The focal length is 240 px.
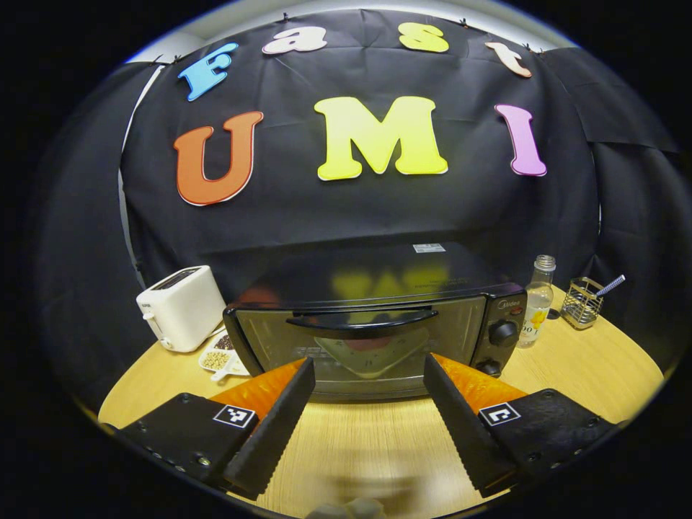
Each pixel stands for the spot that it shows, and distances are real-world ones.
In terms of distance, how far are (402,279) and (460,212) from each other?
1.264ft

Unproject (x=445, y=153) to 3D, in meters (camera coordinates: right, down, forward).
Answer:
(0.240, -0.304, 0.482)

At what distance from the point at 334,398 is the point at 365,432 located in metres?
0.067

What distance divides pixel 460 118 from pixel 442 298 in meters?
0.590

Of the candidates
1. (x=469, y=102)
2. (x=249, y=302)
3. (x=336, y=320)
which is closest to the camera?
(x=336, y=320)

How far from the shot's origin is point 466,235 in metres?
0.521

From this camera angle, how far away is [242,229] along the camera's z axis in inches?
21.09

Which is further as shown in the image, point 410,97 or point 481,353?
point 410,97

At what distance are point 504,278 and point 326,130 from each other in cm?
52.7

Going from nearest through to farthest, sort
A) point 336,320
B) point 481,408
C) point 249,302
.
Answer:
point 481,408
point 336,320
point 249,302

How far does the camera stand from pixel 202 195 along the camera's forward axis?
517 millimetres

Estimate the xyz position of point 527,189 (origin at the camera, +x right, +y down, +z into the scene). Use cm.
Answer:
(50.9, -23.7, 47.8)

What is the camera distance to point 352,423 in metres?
0.221

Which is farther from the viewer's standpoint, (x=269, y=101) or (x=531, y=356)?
(x=269, y=101)

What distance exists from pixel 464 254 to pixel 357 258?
153mm

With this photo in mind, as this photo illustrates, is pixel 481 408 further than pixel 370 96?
No

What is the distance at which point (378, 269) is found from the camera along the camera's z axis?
10.86 inches

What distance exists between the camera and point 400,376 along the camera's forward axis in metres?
0.224

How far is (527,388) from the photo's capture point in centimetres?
19.5

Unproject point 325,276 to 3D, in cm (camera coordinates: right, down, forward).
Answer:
(-2.5, 2.3, 27.6)

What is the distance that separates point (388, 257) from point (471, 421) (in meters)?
0.273

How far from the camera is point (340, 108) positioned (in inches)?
18.45

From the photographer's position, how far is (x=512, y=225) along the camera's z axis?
1.666 feet
